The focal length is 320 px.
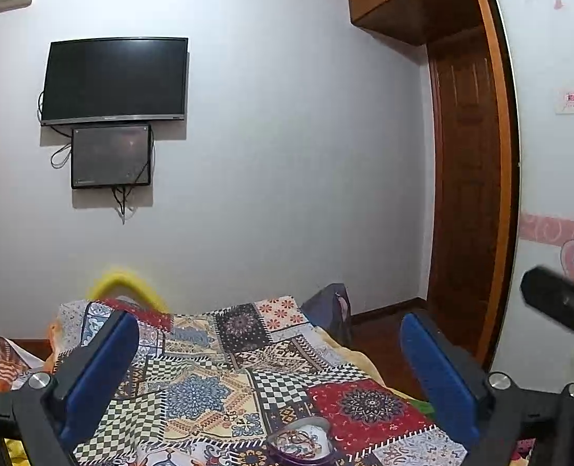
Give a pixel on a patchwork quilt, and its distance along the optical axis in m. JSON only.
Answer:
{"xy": [217, 387], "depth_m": 0.535}

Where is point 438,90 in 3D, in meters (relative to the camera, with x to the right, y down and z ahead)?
(1.108, -1.011, 1.967)

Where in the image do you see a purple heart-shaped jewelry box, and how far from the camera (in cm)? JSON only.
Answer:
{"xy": [302, 446], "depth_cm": 38.7}

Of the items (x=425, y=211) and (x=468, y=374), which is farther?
(x=425, y=211)

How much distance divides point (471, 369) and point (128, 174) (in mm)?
1497

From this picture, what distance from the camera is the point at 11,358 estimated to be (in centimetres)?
68.6

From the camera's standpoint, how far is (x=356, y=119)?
6.139ft

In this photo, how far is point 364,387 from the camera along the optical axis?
0.553m

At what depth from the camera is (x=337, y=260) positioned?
1.944 m

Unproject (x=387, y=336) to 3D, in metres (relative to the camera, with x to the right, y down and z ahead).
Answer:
(0.650, 0.671, 1.934)

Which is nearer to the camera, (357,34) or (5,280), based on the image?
(5,280)

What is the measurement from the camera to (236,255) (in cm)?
166.9

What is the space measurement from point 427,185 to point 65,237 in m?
2.324

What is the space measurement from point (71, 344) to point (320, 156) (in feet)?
5.087

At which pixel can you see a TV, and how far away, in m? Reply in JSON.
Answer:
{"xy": [115, 80], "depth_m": 1.218}

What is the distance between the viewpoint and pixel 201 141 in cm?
150.8

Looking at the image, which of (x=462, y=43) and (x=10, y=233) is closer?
(x=10, y=233)

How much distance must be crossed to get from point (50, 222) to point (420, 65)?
2613 millimetres

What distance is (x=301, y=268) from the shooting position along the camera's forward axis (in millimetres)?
1846

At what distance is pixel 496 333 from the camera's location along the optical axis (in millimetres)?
1110
